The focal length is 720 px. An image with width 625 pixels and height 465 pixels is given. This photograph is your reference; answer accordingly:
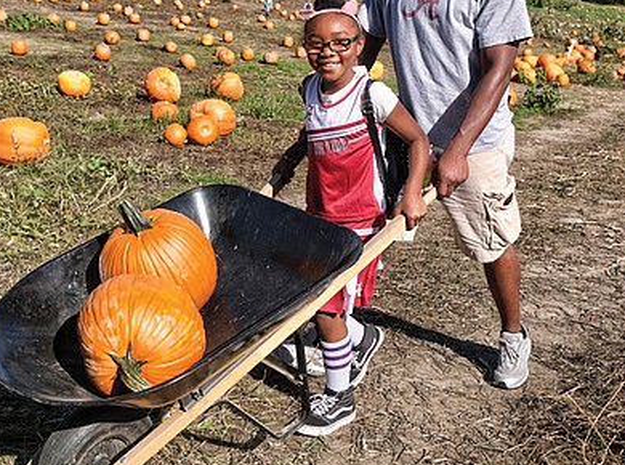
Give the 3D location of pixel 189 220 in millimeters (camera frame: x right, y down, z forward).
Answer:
(-528, -54, 3166)

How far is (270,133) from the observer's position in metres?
8.27

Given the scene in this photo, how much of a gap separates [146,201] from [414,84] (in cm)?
324

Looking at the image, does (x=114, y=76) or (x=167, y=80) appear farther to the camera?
(x=114, y=76)

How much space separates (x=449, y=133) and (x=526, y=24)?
59 centimetres

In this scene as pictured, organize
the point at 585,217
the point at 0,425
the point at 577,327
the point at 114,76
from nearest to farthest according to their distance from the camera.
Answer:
the point at 0,425
the point at 577,327
the point at 585,217
the point at 114,76

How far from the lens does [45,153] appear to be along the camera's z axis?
21.5 feet

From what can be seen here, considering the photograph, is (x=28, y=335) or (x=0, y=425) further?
(x=0, y=425)

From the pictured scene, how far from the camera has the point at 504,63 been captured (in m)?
2.94

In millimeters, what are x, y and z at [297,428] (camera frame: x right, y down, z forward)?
(-63, 848, 3204)

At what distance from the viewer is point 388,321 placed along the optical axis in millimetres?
4350

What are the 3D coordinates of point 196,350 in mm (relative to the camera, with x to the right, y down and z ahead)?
(-415, 420, 2654)

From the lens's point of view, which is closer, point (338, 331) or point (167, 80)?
point (338, 331)

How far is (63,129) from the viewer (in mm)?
7882

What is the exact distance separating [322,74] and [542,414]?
6.20ft

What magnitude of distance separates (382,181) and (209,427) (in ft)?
4.50

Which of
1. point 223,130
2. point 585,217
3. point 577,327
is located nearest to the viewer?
point 577,327

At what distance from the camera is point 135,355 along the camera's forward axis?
2.52m

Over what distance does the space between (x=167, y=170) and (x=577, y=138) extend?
17.2 feet

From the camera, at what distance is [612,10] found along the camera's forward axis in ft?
140

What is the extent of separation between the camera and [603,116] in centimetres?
1045

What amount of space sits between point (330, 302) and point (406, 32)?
48.9 inches

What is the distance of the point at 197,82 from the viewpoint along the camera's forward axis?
1097 cm
